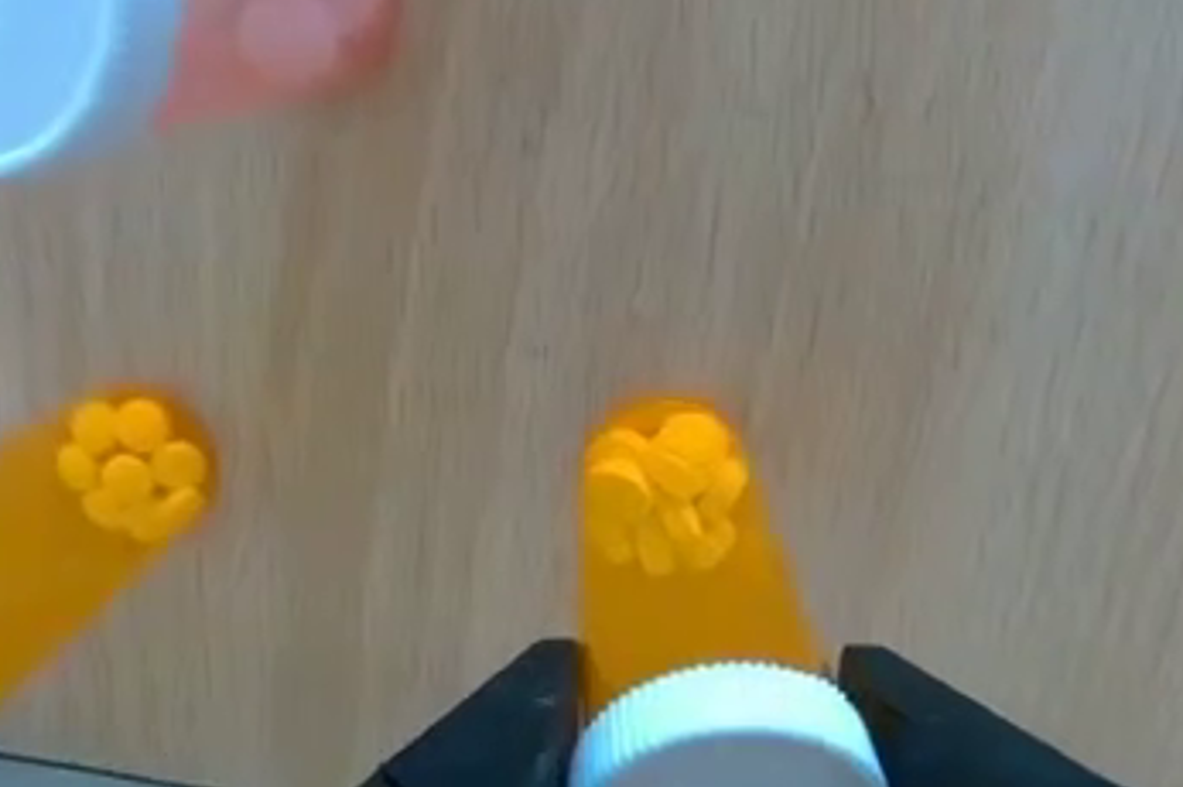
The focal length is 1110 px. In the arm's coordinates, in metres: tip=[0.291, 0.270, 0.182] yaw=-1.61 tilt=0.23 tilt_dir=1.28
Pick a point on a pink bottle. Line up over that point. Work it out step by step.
Pink bottle: pixel (63, 18)
Going straight down, the gripper lands at: (716, 698)
Offset right in the image ≈ -0.035 m
Offset up in the image ≈ 0.060 m
Image right, in the arm's axes = (cos(yaw), sin(yaw)) = (cos(-1.61), sin(-1.61)) = (-0.039, -0.999)
Image up, in the arm's axes = (-sin(yaw), cos(yaw)) = (0.999, -0.039)
Move = offset right · image right + offset up · image up = -0.035 · (-0.039, -0.999) + 0.060 · (0.999, -0.039) = (0.061, 0.033) m
Goal = tip + move = (0.291, 0.270) + (0.061, 0.033) = (0.352, 0.303) m
Distance to move = √(0.061² + 0.033²) = 0.069 m
Lined up before moving (within 0.02 m)? 0.069 ≥ 0.02, so no
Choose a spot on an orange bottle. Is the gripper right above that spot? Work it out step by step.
Orange bottle: pixel (699, 716)
Going straight down, the gripper lands at: (716, 698)
Offset right in the image ≈ 0.003 m
Offset up in the image ≈ 0.013 m
Image right, in the arm's axes = (cos(yaw), sin(yaw)) = (cos(-1.61), sin(-1.61)) = (-0.039, -0.999)
Image up, in the arm's axes = (-sin(yaw), cos(yaw)) = (0.999, -0.039)
Move = offset right · image right + offset up · image up = 0.003 · (-0.039, -0.999) + 0.013 · (0.999, -0.039) = (0.013, -0.004) m
Goal = tip + move = (0.291, 0.270) + (0.013, -0.004) = (0.304, 0.266) m
Distance to move = √(0.013² + (-0.004)²) = 0.014 m
Lined up (within 0.02 m)? 0.014 < 0.02, so yes
